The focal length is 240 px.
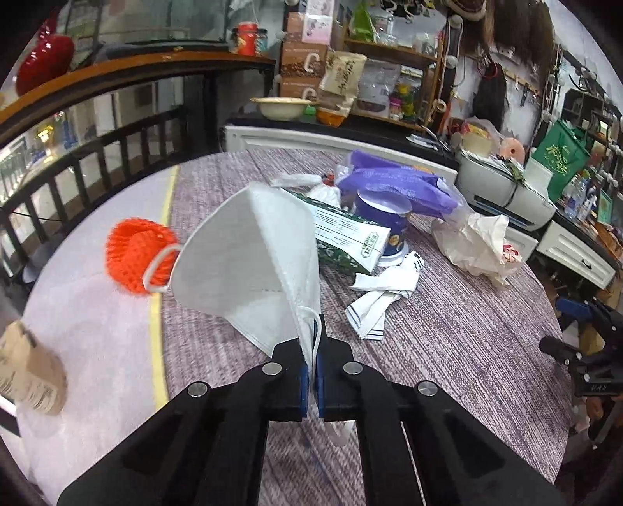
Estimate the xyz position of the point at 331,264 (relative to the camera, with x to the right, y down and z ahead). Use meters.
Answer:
(0.018, 0.003, 0.230)

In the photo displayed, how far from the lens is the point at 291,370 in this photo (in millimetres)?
77

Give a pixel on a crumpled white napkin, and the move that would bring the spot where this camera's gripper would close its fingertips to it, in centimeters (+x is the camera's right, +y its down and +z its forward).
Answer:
[384,292], offset (6.0, -0.9, 6.2)

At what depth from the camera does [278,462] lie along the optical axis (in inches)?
4.30

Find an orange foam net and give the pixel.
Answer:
(136, 255)

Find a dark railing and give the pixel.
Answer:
(97,164)

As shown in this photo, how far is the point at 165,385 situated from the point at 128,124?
123.9 centimetres

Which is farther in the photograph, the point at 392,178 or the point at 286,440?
the point at 392,178

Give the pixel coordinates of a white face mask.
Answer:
(253, 257)

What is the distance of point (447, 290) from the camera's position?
23.5 centimetres

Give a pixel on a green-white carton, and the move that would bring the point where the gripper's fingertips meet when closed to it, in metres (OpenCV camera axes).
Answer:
(343, 241), offset (0.026, -0.051, 0.073)

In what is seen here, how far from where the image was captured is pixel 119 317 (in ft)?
0.542

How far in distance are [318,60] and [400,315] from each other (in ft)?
3.140

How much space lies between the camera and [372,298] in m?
0.186

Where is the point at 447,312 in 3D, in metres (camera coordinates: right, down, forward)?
(0.137, 0.052, 0.212)

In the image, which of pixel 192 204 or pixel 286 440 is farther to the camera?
pixel 192 204

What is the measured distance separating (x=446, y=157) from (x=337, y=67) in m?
0.436

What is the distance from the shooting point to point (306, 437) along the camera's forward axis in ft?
0.409

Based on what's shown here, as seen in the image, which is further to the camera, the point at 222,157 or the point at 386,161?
the point at 222,157

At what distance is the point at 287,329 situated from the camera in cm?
15.1

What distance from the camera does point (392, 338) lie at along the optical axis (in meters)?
0.188

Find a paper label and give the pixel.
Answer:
(31, 370)

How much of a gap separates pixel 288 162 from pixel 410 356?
16.45 inches
